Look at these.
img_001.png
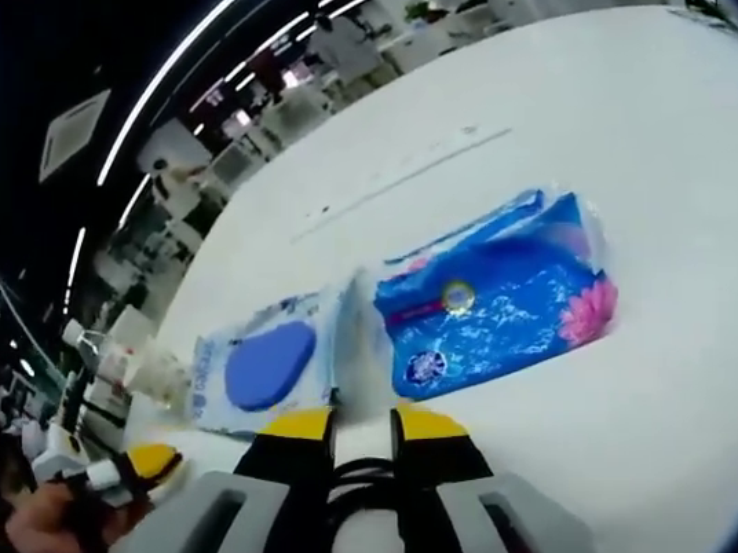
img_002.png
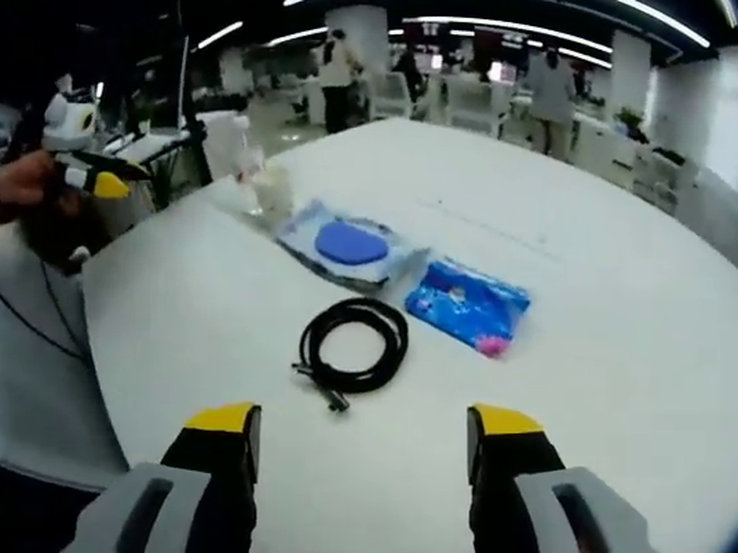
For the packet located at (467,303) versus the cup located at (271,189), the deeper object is the cup.
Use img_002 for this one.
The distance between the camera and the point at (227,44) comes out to 324 cm.
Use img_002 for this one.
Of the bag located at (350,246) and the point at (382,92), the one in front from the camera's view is the bag located at (350,246).
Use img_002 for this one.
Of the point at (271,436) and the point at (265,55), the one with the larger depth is the point at (265,55).
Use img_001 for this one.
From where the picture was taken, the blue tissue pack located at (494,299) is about 15 cm away.
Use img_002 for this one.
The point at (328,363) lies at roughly 26 cm from the camera.
